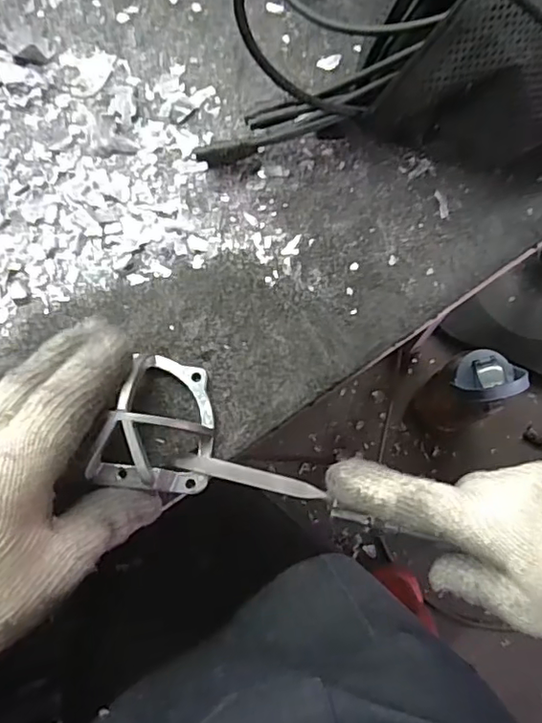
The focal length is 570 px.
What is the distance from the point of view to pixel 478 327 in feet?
3.597

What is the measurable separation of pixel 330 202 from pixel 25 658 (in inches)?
34.69

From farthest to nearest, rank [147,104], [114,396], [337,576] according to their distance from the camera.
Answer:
[337,576] > [147,104] > [114,396]

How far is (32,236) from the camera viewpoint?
14.82 inches

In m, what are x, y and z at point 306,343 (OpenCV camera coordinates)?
(0.025, -0.008, 0.351)

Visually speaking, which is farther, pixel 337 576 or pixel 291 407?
pixel 337 576

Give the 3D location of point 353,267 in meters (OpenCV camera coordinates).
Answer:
(0.056, -0.056, 0.361)

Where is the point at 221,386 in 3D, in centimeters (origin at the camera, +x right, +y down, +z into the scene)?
(-2.6, 1.8, 34.8)

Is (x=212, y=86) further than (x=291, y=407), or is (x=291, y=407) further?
(x=212, y=86)

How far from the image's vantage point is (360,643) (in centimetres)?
40.4

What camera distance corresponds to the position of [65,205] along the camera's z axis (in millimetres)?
380

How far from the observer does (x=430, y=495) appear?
0.276 meters

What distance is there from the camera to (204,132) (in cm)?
38.9

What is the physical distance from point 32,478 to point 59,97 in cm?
25.3

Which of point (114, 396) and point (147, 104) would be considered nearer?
point (114, 396)

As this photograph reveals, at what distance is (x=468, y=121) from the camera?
1.149 feet

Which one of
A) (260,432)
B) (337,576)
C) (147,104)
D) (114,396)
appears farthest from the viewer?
(337,576)

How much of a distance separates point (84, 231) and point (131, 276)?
0.040m

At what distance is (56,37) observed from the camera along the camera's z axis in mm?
409

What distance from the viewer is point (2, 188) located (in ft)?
1.263

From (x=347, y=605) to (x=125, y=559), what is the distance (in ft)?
0.729

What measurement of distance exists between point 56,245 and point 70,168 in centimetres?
5.1

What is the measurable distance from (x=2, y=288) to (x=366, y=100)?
244 millimetres
